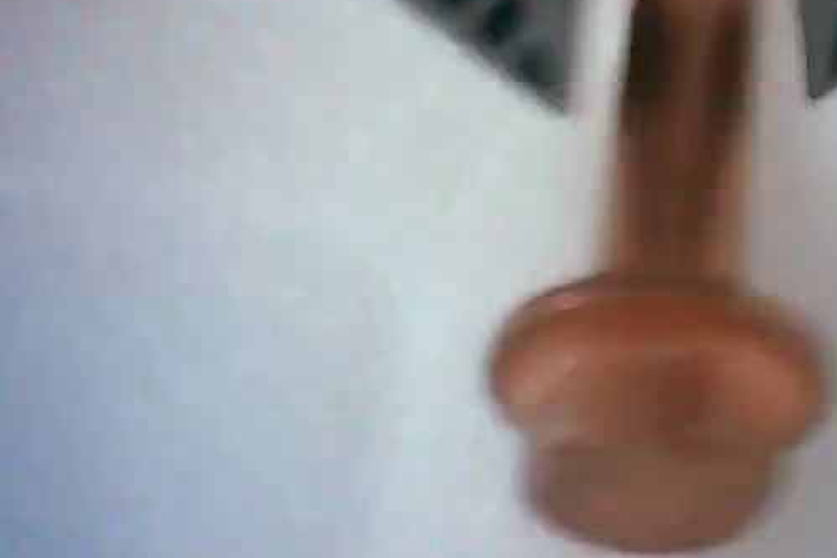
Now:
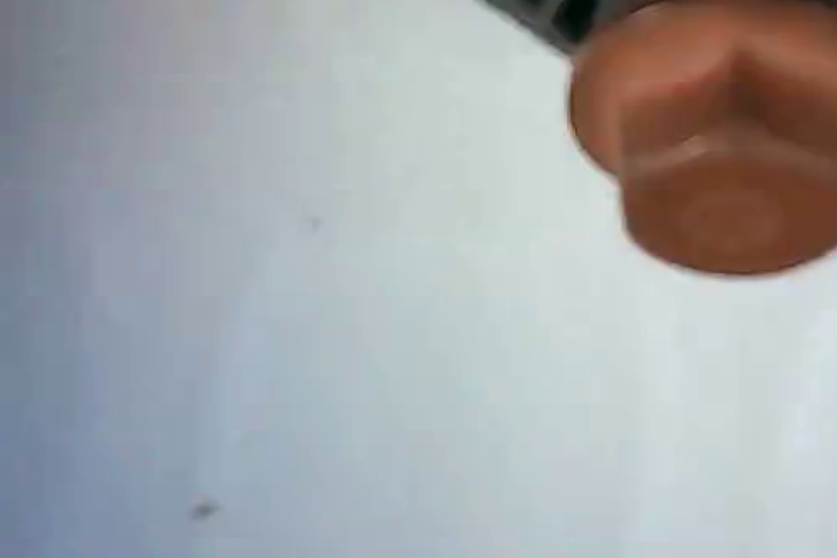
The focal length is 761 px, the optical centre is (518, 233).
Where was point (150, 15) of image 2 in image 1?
out of view
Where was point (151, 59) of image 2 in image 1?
out of view
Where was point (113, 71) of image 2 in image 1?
out of view
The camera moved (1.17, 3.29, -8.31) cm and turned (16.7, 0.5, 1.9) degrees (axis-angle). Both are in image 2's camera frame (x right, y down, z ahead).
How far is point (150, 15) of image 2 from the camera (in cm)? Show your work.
In image 1: out of view, so can't triangulate
Depth by eye ≈ 17.7 cm
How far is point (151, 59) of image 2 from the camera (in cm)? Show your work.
In image 1: out of view, so can't triangulate
Depth by eye ≈ 18.0 cm
